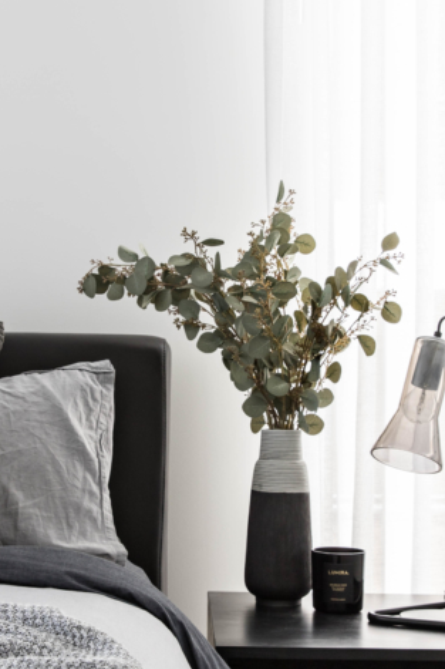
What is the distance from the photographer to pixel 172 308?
2.20 m

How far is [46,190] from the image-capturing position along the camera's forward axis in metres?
2.24

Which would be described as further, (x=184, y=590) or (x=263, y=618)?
(x=184, y=590)

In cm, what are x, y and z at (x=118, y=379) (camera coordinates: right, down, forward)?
(-21, 9, 201)

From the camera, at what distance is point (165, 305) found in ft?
6.12

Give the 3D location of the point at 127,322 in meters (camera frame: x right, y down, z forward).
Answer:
(-0.22, -0.03, 2.22)

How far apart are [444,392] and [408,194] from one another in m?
0.55

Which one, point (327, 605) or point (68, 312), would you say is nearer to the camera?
point (327, 605)

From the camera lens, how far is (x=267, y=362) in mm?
1836

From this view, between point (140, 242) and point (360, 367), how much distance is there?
0.57m

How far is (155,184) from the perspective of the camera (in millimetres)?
2247

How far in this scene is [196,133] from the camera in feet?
7.40

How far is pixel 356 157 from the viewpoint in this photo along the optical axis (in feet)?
7.09

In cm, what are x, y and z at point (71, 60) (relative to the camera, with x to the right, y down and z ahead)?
(-35, -63, 225)

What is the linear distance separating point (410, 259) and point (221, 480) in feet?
2.08

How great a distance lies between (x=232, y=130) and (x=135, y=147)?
22 cm

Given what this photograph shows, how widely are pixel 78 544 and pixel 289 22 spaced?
119 centimetres

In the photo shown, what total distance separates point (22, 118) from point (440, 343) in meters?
1.10

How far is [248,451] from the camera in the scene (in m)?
2.22

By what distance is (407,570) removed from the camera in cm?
207
